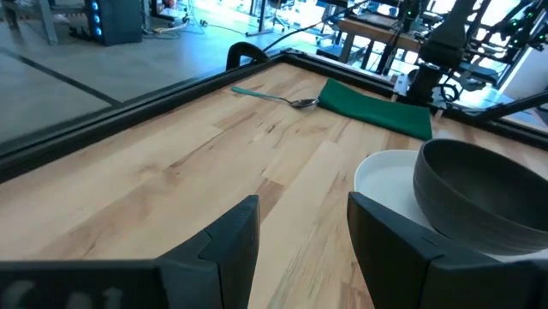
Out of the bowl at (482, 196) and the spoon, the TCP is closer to the bowl.
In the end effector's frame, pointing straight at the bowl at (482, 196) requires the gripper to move down.
